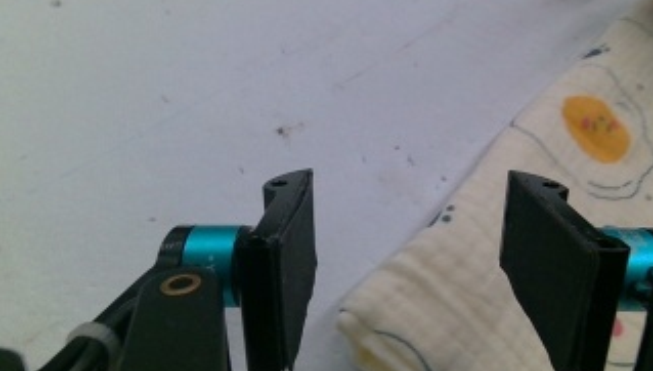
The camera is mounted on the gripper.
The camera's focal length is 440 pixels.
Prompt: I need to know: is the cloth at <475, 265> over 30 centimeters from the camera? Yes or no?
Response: No

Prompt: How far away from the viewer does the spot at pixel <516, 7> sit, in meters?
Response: 0.289

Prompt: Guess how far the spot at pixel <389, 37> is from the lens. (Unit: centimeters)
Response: 25.5

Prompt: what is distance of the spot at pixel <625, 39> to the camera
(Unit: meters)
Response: 0.233

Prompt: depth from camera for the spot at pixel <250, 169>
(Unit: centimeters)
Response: 18.7

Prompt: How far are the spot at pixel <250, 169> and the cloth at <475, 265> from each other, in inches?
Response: 3.9

